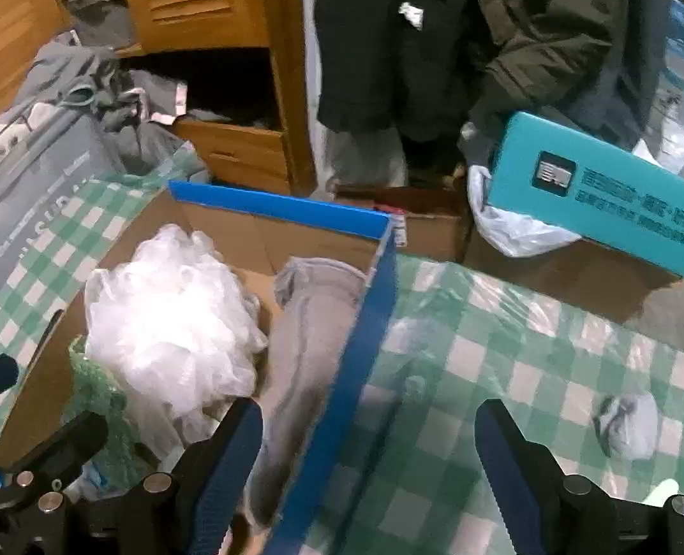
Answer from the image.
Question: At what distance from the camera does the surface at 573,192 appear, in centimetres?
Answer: 43.5

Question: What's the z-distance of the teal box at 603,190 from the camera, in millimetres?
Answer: 415

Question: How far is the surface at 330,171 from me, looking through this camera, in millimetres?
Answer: 783

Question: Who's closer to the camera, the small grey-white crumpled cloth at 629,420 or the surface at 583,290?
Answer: small grey-white crumpled cloth at 629,420

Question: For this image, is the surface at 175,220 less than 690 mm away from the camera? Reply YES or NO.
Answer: YES.

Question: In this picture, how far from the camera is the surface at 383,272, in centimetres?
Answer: 27.1

